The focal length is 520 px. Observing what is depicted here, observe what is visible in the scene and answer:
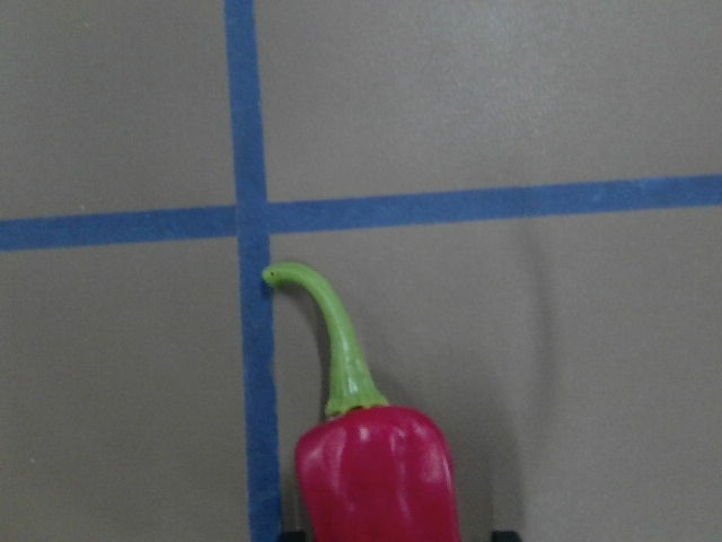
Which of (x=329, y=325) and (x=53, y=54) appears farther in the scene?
(x=53, y=54)

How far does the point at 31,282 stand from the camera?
0.164m

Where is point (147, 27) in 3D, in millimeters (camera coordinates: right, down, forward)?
(-70, -80, 171)

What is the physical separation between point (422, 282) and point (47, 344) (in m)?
0.118

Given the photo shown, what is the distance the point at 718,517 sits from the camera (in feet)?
0.513

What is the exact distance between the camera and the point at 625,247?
164 mm

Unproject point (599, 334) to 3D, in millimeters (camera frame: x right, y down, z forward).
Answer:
(74, 19, 161)

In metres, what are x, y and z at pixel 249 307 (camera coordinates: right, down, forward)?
(-0.035, 0.011, 0.163)

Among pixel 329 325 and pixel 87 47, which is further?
pixel 87 47

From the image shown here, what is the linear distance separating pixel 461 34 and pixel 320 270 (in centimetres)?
8.9

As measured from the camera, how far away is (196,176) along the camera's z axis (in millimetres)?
167

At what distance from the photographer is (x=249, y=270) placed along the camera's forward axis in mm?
164

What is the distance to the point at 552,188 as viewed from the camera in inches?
6.52

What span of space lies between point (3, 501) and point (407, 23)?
0.195m

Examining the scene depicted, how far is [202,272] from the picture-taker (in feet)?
0.538

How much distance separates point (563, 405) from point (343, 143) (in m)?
0.106

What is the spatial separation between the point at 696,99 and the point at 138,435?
205 mm

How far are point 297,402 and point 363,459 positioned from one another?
3.7cm

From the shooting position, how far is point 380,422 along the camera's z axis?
133 mm

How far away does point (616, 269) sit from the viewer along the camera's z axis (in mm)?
163
